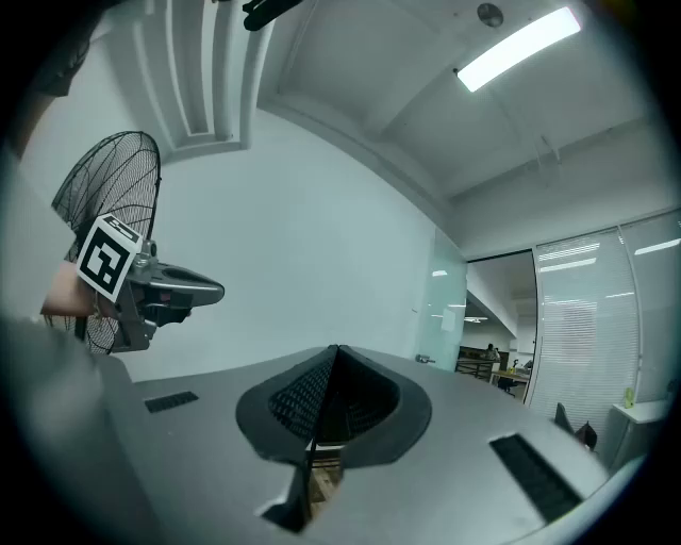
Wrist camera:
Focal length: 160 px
**Can you tell how far the spot at (285, 169) is from the camera? (Unit: m)**
1.03

**Work out whether the spot at (420, 208) or the spot at (344, 343) is the more distant one.**
spot at (420, 208)

**The spot at (447, 166) farther than the spot at (302, 254) by? (Unit: m)**
0.78

**I want to know how far the spot at (386, 310) is from the camera. (Unit: m)**
1.26

**Estimate the camera's range to the spot at (433, 335). (Unit: m)**
1.39

**How far is the spot at (285, 169) located from the spot at (344, 343)? (Unit: m)**
1.32

